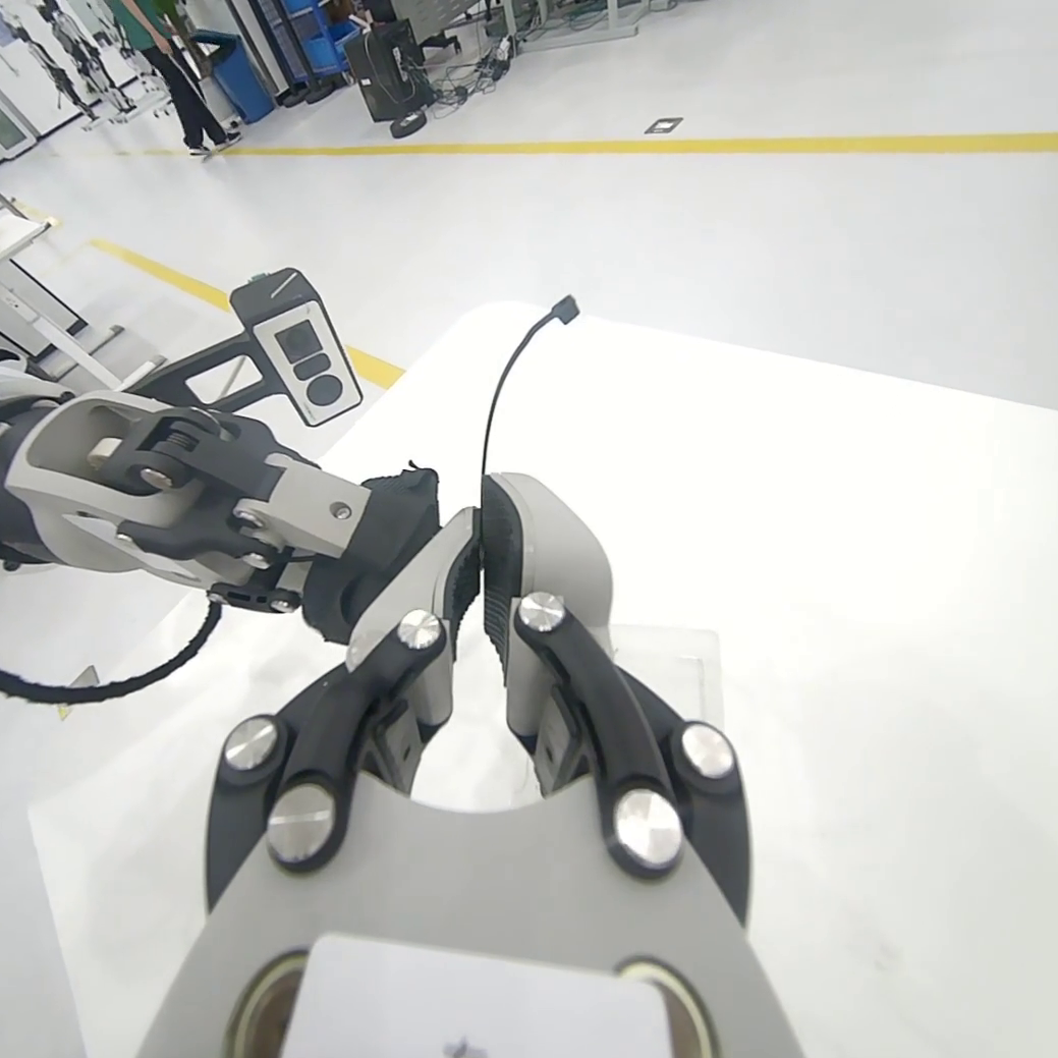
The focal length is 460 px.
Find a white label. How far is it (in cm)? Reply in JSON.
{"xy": [379, 1006], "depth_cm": 4.4}
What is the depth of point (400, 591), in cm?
9.8
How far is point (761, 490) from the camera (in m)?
0.298
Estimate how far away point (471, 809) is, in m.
0.248
